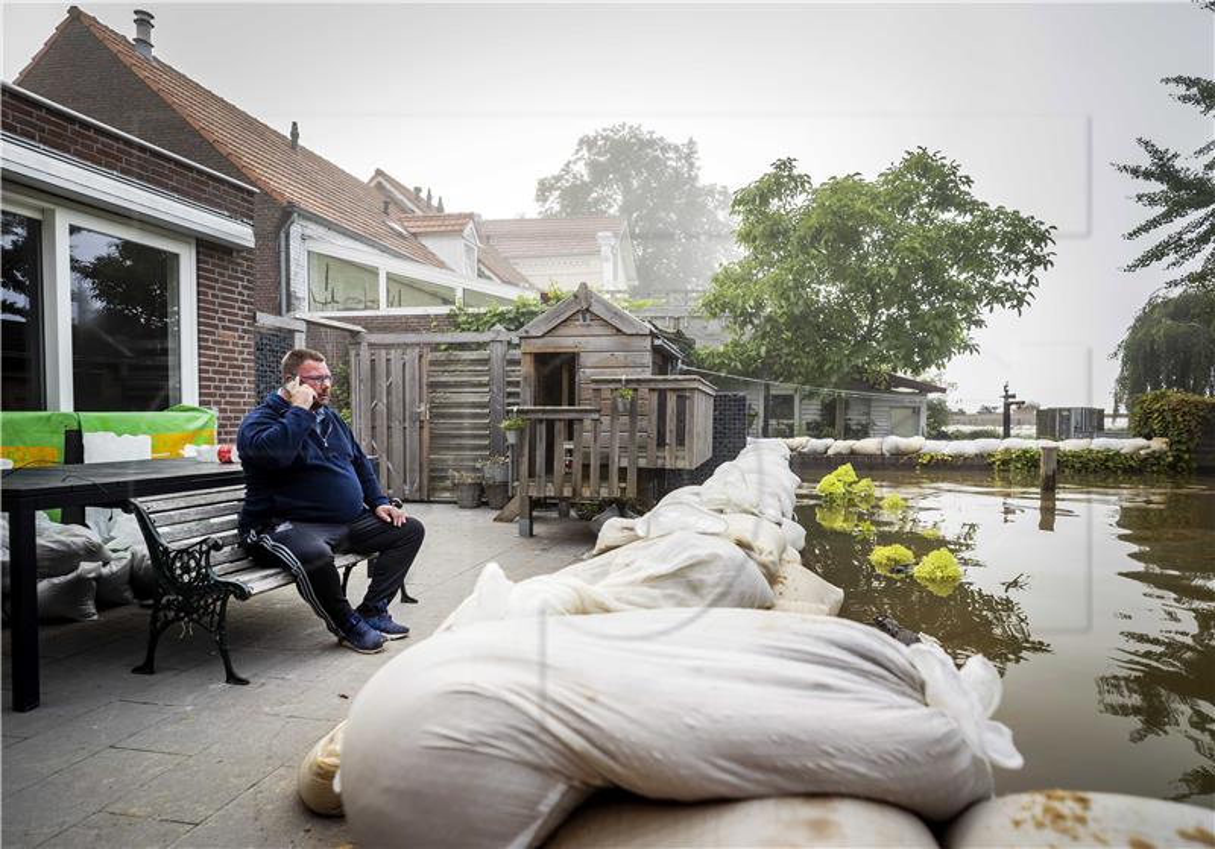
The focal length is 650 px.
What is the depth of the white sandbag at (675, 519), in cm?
213.7
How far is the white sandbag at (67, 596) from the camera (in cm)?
281.2
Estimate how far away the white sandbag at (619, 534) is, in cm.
247.9
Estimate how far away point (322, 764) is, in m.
1.41
